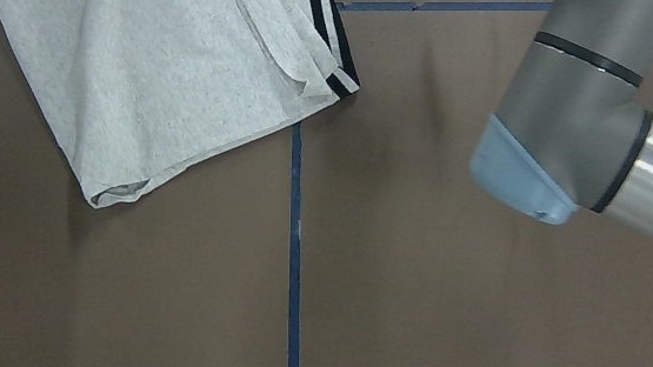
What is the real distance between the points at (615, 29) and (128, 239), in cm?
50.5
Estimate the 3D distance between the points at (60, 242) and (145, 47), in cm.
21.8
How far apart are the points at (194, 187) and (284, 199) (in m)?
0.090
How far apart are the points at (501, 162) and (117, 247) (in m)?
0.427
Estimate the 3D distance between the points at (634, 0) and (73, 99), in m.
0.558
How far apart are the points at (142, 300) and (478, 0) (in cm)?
47.1
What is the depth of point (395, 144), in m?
0.845
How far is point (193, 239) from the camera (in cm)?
80.5
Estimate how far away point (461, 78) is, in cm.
86.6
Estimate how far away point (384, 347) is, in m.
0.772
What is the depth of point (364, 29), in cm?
88.8
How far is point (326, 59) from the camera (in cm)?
85.1
